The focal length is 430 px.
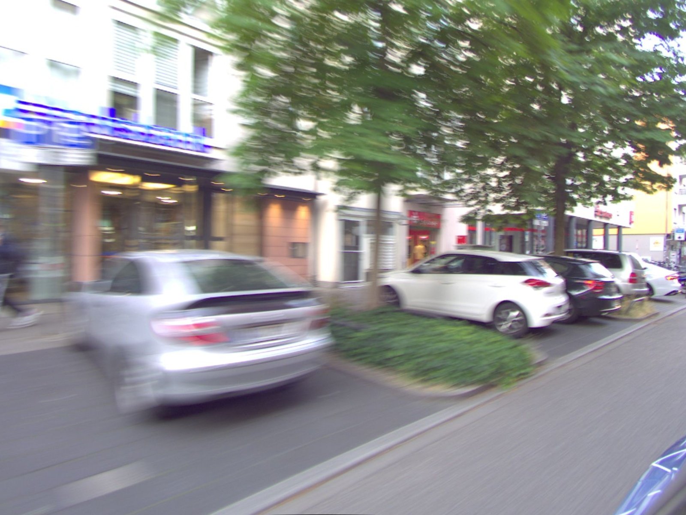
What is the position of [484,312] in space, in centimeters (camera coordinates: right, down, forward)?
(263, 98, 810)

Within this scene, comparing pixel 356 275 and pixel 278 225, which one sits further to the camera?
pixel 356 275

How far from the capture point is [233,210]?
12518 millimetres

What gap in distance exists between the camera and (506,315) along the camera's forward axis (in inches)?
311

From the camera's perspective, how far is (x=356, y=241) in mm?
16920

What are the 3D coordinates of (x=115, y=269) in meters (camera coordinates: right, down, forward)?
(-2.62, 0.13, 4.79)

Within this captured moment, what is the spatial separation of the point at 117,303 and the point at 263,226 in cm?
898

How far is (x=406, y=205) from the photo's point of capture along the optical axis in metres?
18.0

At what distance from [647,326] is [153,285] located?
9.74 meters

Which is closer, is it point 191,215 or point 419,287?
point 419,287

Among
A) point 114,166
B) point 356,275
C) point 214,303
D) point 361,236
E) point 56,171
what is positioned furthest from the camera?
point 356,275

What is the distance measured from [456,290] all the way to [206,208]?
7.02 meters

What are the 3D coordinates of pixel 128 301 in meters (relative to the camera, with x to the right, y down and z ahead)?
(-2.06, 0.40, 3.99)

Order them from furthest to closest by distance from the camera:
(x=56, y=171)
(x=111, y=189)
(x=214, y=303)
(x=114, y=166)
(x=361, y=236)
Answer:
(x=361, y=236)
(x=111, y=189)
(x=56, y=171)
(x=114, y=166)
(x=214, y=303)

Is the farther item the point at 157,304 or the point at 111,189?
the point at 111,189

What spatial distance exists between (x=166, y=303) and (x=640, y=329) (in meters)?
9.25

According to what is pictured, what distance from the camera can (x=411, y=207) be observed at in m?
18.3

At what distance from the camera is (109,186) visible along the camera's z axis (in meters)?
11.3

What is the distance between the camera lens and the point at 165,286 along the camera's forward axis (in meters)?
3.66

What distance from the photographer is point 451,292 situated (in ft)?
27.9

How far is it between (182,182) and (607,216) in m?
25.2

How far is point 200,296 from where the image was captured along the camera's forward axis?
337 cm

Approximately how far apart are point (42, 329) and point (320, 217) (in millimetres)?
9194
